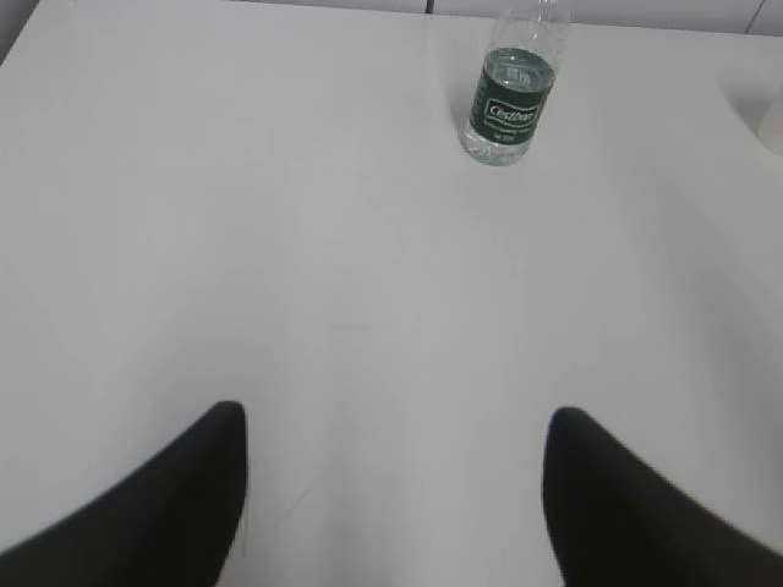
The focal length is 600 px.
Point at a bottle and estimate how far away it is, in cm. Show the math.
Position in the image: (529, 36)
Opposite edges: (482, 68), (550, 89)
Size in pixels = √((550 − 482)² + (89 − 68)²) = 71 px
Actual size ≈ 5.5 cm
Distance = focal length × actual size ÷ size in pixels = 600 × 5.5 ÷ 71 = 46.5 cm
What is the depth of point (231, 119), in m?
0.533
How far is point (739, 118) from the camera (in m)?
0.599
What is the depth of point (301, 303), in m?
0.415
